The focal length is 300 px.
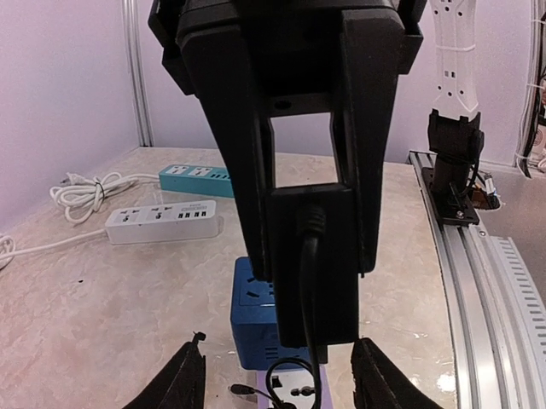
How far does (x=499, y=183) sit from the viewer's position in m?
0.49

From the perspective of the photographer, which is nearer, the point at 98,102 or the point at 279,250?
the point at 279,250

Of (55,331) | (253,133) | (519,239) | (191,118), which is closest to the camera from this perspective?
(253,133)

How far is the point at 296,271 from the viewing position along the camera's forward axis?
8.2cm

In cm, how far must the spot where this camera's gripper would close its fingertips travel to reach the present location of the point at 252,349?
9.1

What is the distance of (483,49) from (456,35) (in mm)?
305

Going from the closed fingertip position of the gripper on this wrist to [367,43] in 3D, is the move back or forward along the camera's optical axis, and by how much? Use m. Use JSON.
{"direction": "back", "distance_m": 0.022}

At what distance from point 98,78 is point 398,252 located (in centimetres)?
76.1

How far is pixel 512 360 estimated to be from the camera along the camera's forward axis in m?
0.19

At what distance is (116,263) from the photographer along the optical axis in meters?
0.34

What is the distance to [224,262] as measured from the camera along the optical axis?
346 millimetres

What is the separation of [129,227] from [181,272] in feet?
0.35

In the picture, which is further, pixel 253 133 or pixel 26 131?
pixel 26 131

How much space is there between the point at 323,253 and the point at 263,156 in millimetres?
32

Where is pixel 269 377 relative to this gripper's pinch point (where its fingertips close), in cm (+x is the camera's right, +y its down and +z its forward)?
(-0.4, 6.4, 8.5)

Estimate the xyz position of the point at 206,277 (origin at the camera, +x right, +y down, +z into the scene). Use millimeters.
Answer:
(-75, 80, 323)

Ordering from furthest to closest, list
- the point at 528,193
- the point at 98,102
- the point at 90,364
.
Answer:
the point at 98,102
the point at 528,193
the point at 90,364

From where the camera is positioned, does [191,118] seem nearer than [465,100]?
No

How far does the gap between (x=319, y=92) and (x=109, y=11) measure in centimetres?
81.2

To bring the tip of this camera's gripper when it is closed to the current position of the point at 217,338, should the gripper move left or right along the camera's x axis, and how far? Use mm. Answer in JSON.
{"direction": "left", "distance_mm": 52}

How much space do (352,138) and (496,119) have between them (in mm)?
704

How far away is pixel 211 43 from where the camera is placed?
7.6cm

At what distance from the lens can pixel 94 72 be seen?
2.005ft

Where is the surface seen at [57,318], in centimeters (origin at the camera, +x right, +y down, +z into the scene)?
(-23.9, 12.5, 25.7)

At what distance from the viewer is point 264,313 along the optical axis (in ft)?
0.55

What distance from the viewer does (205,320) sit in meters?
0.27

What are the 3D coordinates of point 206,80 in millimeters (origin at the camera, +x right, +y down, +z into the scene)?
(-19, -35, 78)
